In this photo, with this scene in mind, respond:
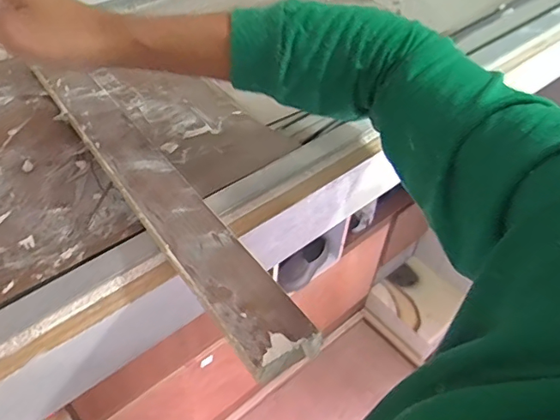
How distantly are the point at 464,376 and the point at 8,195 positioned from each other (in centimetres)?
43.1

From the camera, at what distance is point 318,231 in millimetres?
523

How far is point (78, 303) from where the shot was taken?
37.7 cm

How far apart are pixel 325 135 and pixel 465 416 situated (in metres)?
0.331

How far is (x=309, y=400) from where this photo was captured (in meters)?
2.196

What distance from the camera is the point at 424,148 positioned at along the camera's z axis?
14.37 inches

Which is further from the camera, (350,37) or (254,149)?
(254,149)

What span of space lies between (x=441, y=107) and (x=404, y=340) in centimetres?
215.8

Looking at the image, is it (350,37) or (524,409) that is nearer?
(524,409)

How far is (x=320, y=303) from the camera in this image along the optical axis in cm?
214.3

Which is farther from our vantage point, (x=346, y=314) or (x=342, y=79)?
(x=346, y=314)

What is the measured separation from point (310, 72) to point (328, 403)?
2030mm

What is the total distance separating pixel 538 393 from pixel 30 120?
1.845 feet

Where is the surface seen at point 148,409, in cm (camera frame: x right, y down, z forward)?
(-40.3, 61.2, 155.0)

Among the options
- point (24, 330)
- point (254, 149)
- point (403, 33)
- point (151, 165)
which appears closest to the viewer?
point (24, 330)

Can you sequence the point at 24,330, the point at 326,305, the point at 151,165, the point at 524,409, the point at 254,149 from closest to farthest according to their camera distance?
the point at 524,409 < the point at 24,330 < the point at 151,165 < the point at 254,149 < the point at 326,305

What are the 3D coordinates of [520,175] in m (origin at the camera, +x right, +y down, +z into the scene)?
(0.129, -0.019, 0.273)

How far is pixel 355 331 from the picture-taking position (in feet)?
7.936

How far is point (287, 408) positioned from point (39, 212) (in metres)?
1.908

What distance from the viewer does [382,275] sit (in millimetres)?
2417

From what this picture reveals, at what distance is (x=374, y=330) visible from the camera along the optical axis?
240.9 centimetres

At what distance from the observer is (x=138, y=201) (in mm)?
424

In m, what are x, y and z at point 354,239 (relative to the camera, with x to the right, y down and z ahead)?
(0.287, 0.114, 1.959)
